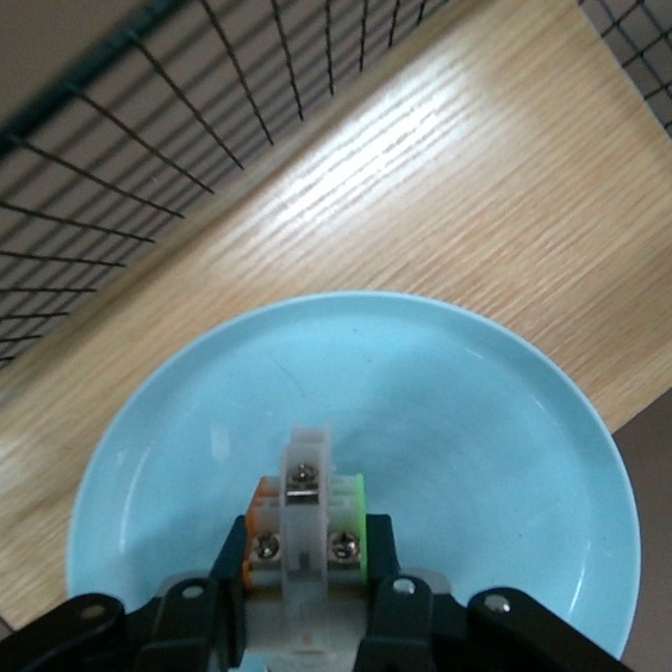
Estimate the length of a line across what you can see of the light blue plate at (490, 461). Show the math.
Physical span ≈ 17.4 cm
Edge pixels: (105, 436), (629, 486)
Span in the image = √((629 - 105)² + (486 - 436)²) = 526 px
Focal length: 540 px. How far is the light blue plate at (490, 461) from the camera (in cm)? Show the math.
Depth = focal length · physical span / span in the image = 540 · 17.4 / 526 = 17.9 cm
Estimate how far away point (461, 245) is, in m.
0.189
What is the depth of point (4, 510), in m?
0.191
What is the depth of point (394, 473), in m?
0.195
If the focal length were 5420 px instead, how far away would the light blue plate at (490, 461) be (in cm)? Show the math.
Depth = focal length · physical span / span in the image = 5420 · 17.4 / 526 = 179.3 cm
